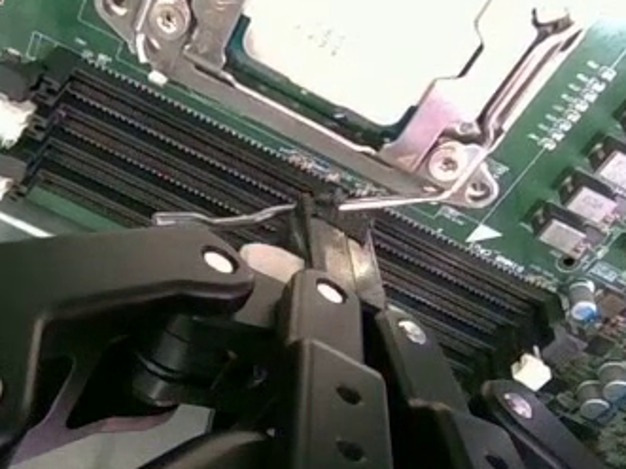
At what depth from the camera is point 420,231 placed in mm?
193

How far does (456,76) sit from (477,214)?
0.041m

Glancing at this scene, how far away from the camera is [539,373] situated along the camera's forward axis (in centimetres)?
19.2

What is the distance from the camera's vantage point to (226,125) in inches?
7.11

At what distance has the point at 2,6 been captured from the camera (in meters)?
0.169

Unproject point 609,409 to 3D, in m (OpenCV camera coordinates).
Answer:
(0.088, 0.052, 0.224)

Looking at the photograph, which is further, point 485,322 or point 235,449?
point 485,322

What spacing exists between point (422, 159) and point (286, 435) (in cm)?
10.3

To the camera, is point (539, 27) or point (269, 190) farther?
point (269, 190)

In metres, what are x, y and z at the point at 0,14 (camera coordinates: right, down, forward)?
(-0.071, -0.050, 0.169)

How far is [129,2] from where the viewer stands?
0.164 metres

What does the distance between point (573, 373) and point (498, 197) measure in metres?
0.065

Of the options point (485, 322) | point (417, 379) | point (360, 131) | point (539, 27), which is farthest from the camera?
point (485, 322)

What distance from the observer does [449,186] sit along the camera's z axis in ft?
0.587

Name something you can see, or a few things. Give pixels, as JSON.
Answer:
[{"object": "cpu locking lever", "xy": [212, 222]}]

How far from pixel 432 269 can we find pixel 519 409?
7.9 cm

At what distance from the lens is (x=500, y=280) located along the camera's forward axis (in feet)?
0.644

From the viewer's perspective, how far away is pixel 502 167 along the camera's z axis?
181 mm
